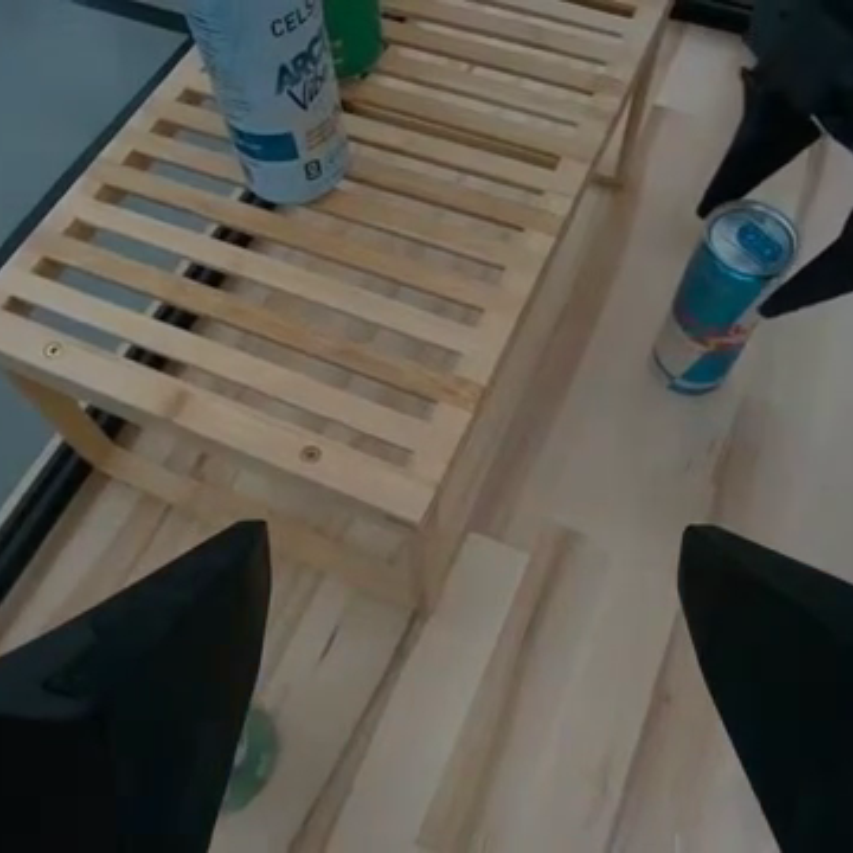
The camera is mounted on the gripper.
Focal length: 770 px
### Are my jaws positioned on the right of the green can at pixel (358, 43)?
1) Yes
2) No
1) Yes

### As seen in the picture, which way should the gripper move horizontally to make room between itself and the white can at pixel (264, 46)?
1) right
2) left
1) right

